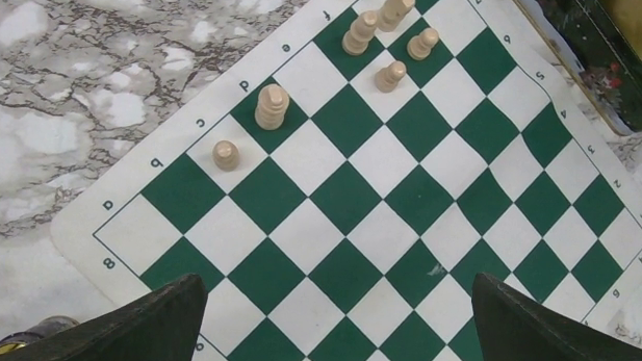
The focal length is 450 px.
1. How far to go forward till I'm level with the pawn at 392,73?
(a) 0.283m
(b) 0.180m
b
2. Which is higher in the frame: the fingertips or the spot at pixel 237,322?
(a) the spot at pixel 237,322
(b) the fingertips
b
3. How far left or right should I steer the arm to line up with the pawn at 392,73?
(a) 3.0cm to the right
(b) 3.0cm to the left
a
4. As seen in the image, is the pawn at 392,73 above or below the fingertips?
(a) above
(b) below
a
